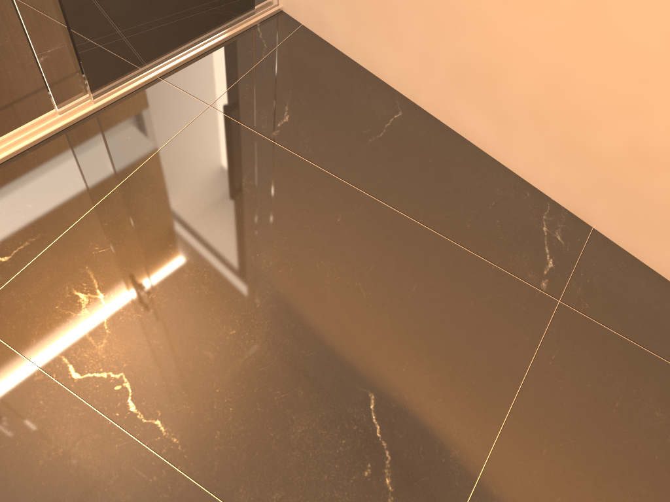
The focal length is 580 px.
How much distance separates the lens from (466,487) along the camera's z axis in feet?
4.72

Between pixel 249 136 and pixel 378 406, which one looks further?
pixel 249 136

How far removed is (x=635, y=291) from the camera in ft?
5.95

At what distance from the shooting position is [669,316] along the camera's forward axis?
1.78 m

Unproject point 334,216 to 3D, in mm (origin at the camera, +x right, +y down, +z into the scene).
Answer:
(-1, -109, 1841)

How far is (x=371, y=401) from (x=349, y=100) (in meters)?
1.12

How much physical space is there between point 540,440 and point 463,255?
0.58m

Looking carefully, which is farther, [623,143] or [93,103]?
[93,103]

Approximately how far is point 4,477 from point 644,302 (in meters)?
1.82

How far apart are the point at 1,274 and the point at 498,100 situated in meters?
1.58

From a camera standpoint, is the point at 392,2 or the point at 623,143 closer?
the point at 623,143

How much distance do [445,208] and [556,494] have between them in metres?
0.90

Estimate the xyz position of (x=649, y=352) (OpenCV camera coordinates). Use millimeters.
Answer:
(922, 298, 1701)

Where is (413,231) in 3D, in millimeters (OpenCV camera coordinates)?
(248, -61, 1842)

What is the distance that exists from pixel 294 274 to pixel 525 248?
75cm

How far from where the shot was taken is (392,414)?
152cm

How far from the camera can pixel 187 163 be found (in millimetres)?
1892

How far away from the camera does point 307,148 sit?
1983mm

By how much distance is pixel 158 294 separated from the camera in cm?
163

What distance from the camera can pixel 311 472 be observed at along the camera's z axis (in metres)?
1.42

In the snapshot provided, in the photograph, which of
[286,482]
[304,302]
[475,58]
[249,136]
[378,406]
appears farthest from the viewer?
[249,136]

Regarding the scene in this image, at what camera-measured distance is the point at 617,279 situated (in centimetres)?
183

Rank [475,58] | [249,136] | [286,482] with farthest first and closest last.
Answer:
[249,136] → [475,58] → [286,482]
